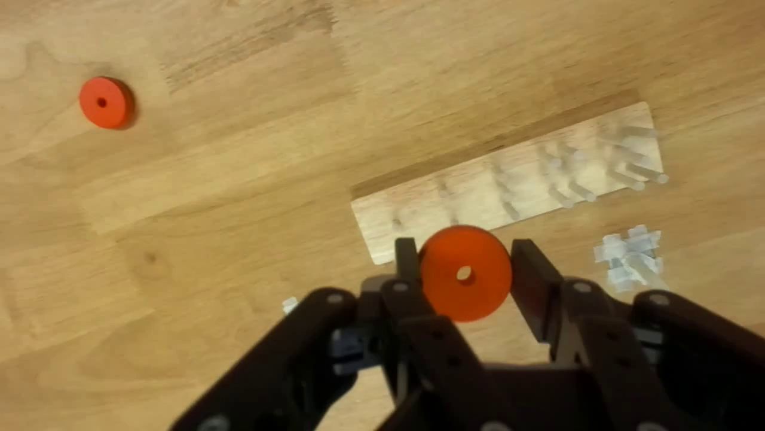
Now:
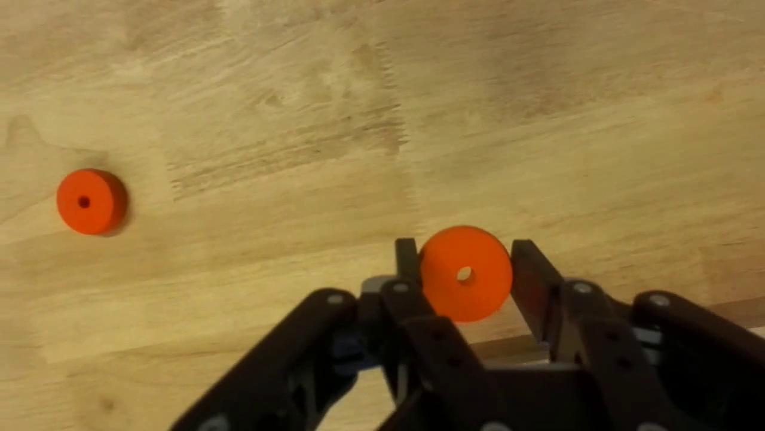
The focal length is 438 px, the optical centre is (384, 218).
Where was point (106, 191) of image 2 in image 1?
[117, 92]
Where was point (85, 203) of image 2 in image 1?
[103, 104]
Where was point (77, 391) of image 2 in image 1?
[126, 251]
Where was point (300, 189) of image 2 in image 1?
[264, 70]
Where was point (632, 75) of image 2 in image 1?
out of view
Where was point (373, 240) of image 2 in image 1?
[325, 101]
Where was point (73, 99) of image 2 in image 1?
[73, 22]
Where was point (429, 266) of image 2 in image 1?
moved
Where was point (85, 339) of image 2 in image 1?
[124, 211]
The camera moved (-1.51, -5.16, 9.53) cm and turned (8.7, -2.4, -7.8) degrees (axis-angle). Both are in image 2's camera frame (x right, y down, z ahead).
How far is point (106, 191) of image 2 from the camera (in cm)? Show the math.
In image 1: (117, 92)
Lens distortion: small
With the camera's turn undone = (117, 92) rotated by (-8.7, 2.4, 7.8) degrees = (164, 132)
Disparity in y = 132 − 191 = -59 px
Pixels from centre = 132 − 218 = -86 px
Depth = (focal length × move down − pixels from centre × move ahead) / disparity = (438 × (-5.16) − (-86) × 9.53) / (-59) = (-2260.08 − (-819.58)) / (-59) = -1440.5 / (-59) = 24.4 cm
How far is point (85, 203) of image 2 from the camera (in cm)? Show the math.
In image 1: (103, 104)
Lens distortion: small
With the camera's turn undone = (103, 104) rotated by (-8.7, 2.4, 7.8) degrees = (149, 141)
Disparity in x = 149 − 85 = 64 px
Pixels from centre = 149 − 384 = -235 px
Depth = (focal length × move right − pixels from centre × move ahead) / disparity = (438 × (-1.51) − (-235) × 9.53) / 64 = (-661.38 − (-2239.55)) / 64 = 1578.17 / 64 = 24.7 cm
